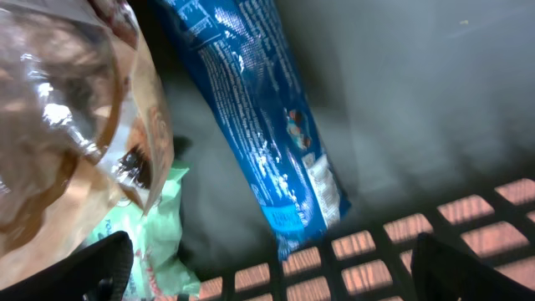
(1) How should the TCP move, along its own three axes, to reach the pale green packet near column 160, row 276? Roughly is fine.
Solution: 7 cm to the left, 8 cm down, 5 cm forward
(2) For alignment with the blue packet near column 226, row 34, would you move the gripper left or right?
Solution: Left
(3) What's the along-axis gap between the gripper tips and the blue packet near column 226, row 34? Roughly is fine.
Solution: 5 cm
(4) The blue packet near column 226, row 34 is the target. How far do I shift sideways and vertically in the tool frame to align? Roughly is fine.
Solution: 2 cm to the left, 7 cm up
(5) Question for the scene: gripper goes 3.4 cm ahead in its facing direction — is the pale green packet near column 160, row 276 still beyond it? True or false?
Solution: True
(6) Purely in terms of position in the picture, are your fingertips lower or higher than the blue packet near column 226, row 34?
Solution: Lower
